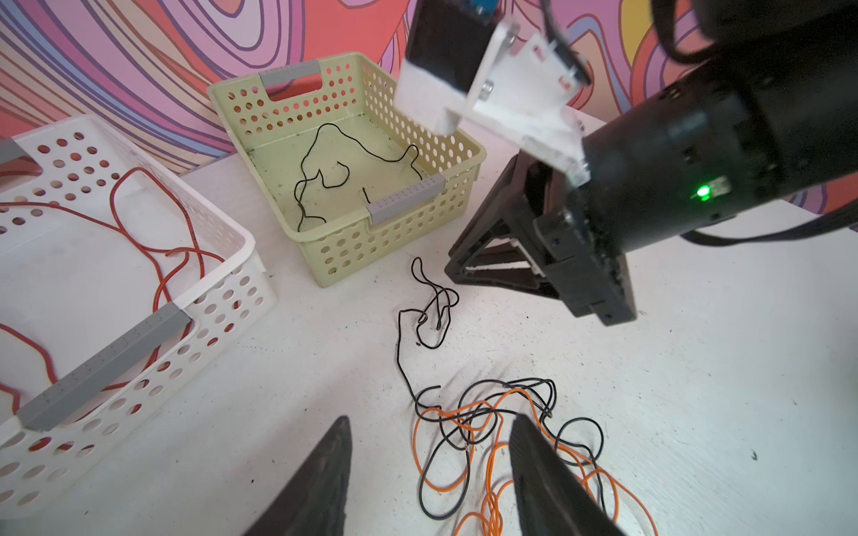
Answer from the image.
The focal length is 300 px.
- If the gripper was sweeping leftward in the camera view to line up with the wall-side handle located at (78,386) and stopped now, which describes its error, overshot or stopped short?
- Stopped short.
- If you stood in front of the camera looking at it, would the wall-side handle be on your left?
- No.
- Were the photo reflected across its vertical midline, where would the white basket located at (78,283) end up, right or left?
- Right.
